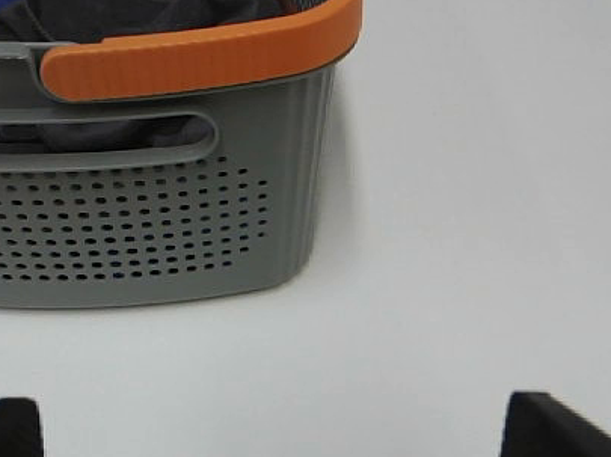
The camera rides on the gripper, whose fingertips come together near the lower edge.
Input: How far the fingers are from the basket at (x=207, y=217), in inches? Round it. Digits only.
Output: 11
